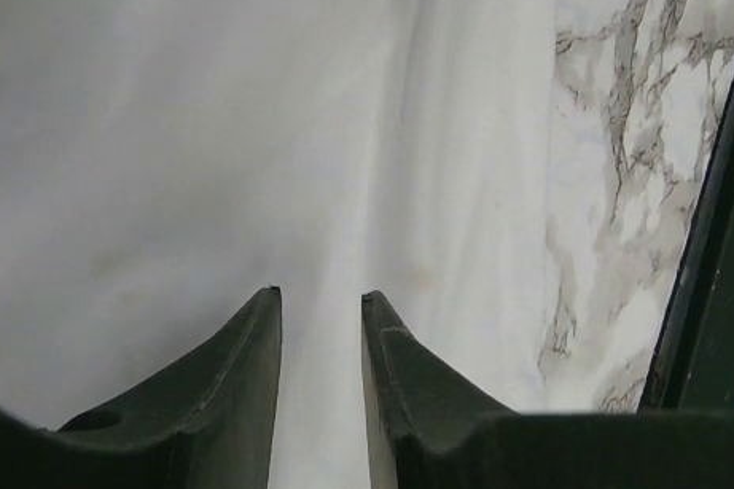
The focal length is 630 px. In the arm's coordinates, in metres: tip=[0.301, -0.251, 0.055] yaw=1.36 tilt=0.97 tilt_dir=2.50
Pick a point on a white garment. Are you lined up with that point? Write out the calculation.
White garment: pixel (156, 78)
Spot straight below the gripper: (259, 287)
Offset right in the picture ≈ -0.030 m
Offset up in the picture ≈ 0.056 m
Picture right, in the arm's axes = (cos(yaw), sin(yaw)) = (cos(1.36), sin(1.36)) = (0.209, 0.978)
Picture up, in the arm's axes = (-sin(yaw), cos(yaw)) = (-0.978, 0.209)
Move = offset right × picture right + offset up × picture up = -0.030 × (0.209, 0.978) + 0.056 × (-0.978, 0.209) = (-0.061, -0.018) m
Target = tip + move = (0.301, -0.251) + (-0.061, -0.018) = (0.240, -0.269) m
Length of the move = √((-0.061)² + (-0.018)²) = 0.064 m
Lined up (within 0.02 m)? 0.064 ≥ 0.02, so no
